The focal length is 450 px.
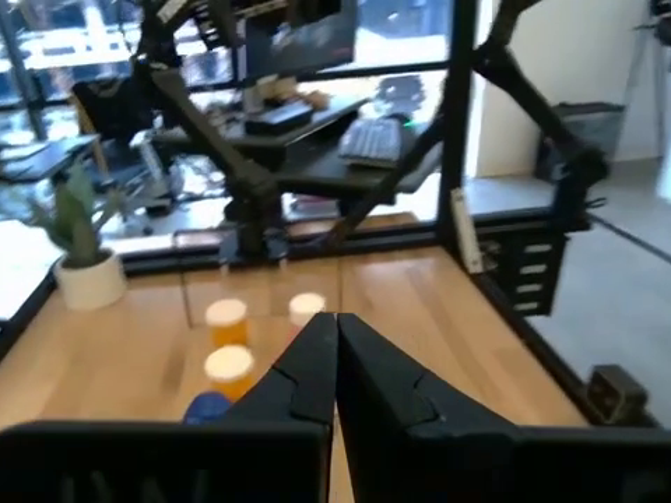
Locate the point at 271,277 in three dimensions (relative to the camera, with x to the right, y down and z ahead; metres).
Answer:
(-0.119, 0.048, 0.827)

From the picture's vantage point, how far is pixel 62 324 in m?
0.729

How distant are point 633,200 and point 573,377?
313.0 cm

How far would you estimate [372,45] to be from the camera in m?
2.684

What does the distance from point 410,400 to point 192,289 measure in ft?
2.587

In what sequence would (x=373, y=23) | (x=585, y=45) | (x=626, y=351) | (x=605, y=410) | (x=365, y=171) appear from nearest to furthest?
(x=605, y=410) → (x=365, y=171) → (x=626, y=351) → (x=373, y=23) → (x=585, y=45)

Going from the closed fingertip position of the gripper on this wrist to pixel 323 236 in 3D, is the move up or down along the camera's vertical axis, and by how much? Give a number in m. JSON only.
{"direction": "up", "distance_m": 0.049}

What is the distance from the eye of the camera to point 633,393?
461 mm

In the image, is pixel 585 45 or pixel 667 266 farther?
pixel 585 45

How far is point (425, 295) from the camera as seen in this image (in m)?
0.737

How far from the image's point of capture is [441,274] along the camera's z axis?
79.5 cm

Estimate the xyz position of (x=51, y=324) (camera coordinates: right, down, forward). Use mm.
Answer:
(-489, 126, 731)

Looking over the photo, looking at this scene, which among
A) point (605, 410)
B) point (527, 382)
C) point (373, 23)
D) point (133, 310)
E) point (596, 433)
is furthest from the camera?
point (373, 23)

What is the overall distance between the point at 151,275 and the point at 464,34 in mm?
717

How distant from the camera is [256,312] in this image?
2.380 ft

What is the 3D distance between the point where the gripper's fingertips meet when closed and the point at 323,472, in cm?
7.3

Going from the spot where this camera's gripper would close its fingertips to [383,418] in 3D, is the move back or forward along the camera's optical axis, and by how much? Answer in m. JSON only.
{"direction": "back", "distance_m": 0.043}

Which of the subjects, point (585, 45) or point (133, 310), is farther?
point (585, 45)

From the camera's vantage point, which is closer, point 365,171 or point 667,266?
point 365,171

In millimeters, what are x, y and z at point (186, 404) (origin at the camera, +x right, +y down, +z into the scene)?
(-185, 190, 543)

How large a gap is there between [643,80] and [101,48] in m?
3.537

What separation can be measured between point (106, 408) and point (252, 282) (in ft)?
1.102

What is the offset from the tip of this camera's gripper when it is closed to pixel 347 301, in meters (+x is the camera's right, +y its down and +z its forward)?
(0.017, 0.060, 0.629)

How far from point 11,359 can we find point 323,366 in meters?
0.769

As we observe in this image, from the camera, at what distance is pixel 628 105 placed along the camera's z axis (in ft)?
10.912

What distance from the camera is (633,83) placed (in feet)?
10.705

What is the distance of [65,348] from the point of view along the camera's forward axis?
0.664 meters
